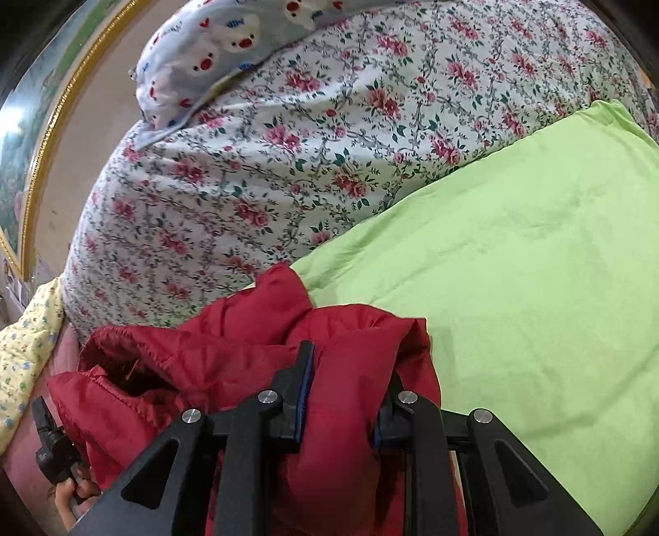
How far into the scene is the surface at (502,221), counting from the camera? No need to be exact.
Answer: Roughly 23 cm.
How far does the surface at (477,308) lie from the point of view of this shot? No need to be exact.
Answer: Roughly 20 cm.
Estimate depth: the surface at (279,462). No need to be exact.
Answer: Roughly 6 cm.
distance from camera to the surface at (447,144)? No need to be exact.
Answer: Roughly 29 cm.
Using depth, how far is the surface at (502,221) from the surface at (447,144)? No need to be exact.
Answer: Roughly 15 cm.
